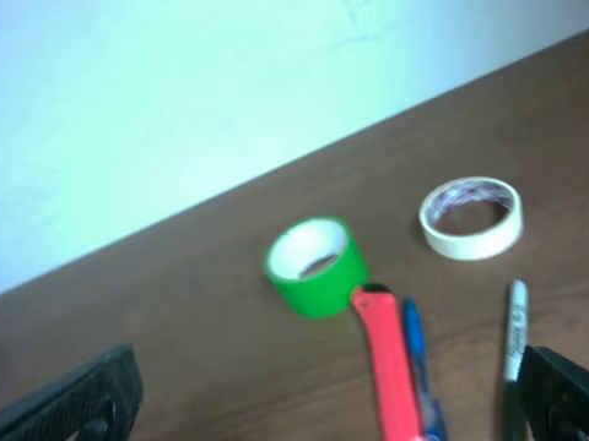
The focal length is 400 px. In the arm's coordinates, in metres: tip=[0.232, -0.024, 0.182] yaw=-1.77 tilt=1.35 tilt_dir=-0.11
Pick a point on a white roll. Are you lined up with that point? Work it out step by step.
White roll: at (479, 245)
Where the gripper would land, going straight down: below the image
Gap right in the image ≈ 0.065 m
Gap up in the image ≈ 0.209 m
Image right, in the arm's axes = (cos(yaw), sin(yaw)) = (cos(-1.77), sin(-1.77)) = (-0.198, -0.980)
Image up, in the arm's axes = (-sin(yaw), cos(yaw)) = (0.980, -0.198)
Move = gap right × image right + gap up × image up = 0.065 × (-0.198, -0.980) + 0.209 × (0.980, -0.198) = (0.192, -0.105) m
Target = tip + move = (0.232, -0.024) + (0.192, -0.105) = (0.424, -0.129) m
Distance to move = √(0.192² + (-0.105)²) = 0.219 m
Lined up (within 0.02 m)? 0.219 ≥ 0.02, so no
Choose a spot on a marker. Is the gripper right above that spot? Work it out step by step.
Marker: at (514, 422)
Where the gripper would land, going straight down: below the image
Gap right in the image ≈ 0.045 m
Gap up in the image ≈ 0.061 m
Image right, in the arm's axes = (cos(yaw), sin(yaw)) = (cos(-1.77), sin(-1.77)) = (-0.198, -0.980)
Image up, in the arm's axes = (-sin(yaw), cos(yaw)) = (0.980, -0.198)
Move = gap right × image right + gap up × image up = 0.045 × (-0.198, -0.980) + 0.061 × (0.980, -0.198) = (0.051, -0.056) m
Target = tip + move = (0.232, -0.024) + (0.051, -0.056) = (0.283, -0.080) m
Distance to move = √(0.051² + (-0.056)²) = 0.076 m
Lined up (within 0.02 m)? 0.076 ≥ 0.02, so no
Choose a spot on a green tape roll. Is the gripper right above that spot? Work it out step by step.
Green tape roll: at (324, 250)
Where the gripper would land, going straight down: below the image
Gap right in the image ≈ -0.083 m
Gap up in the image ≈ 0.260 m
Image right, in the arm's axes = (cos(yaw), sin(yaw)) = (cos(-1.77), sin(-1.77)) = (-0.198, -0.980)
Image up, in the arm's axes = (-sin(yaw), cos(yaw)) = (0.980, -0.198)
Move = gap right × image right + gap up × image up = -0.083 × (-0.198, -0.980) + 0.260 × (0.980, -0.198) = (0.271, 0.030) m
Target = tip + move = (0.232, -0.024) + (0.271, 0.030) = (0.503, 0.006) m
Distance to move = √(0.271² + 0.030²) = 0.273 m
Lined up (within 0.02 m)? 0.273 ≥ 0.02, so no
